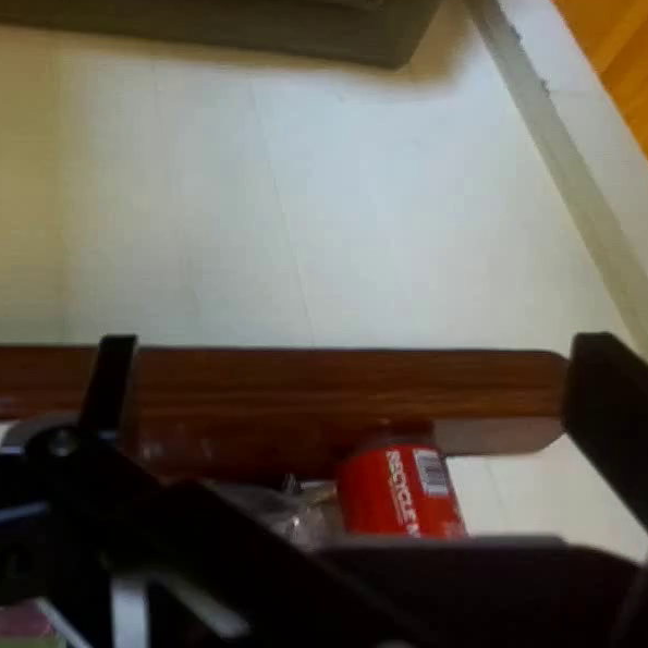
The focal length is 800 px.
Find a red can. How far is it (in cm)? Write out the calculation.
Pixel: (399, 490)
Opposite edges: (337, 490), (452, 490)
Size in the image = 452 - 337 = 115 px
Actual size ≈ 6.3 cm
Distance = focal length · actual size / size in the image = 800 · 6.3 / 115 = 43.8 cm
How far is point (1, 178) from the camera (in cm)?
53.7
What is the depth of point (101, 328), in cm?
48.2
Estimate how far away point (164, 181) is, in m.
0.583
